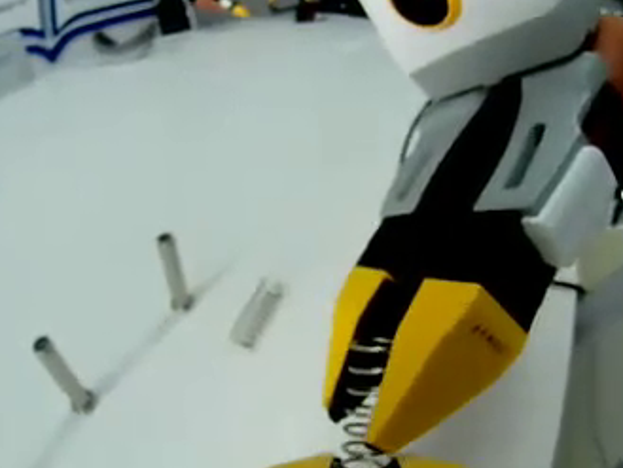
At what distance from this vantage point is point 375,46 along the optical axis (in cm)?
100.4

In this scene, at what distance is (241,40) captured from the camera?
1.000 metres

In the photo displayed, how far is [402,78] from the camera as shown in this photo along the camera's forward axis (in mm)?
738

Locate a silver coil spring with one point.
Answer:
[353, 432]

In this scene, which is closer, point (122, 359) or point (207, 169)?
point (122, 359)

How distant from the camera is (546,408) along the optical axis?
0.201m

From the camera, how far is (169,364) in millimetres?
226

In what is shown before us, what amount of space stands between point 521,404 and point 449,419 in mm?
51

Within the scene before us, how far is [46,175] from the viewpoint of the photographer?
1.343ft

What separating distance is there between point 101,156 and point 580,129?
0.489m

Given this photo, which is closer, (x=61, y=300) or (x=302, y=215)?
(x=61, y=300)

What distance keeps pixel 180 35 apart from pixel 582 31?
128.1cm

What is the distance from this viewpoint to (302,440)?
19.1 centimetres

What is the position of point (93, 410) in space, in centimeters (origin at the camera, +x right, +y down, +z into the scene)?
(-13.1, 9.9, 19.5)

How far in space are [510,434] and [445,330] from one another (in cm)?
16.1

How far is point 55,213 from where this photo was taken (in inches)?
13.73

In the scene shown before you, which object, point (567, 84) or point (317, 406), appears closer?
point (567, 84)

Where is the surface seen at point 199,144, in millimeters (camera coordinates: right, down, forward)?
(-134, -107, 461)
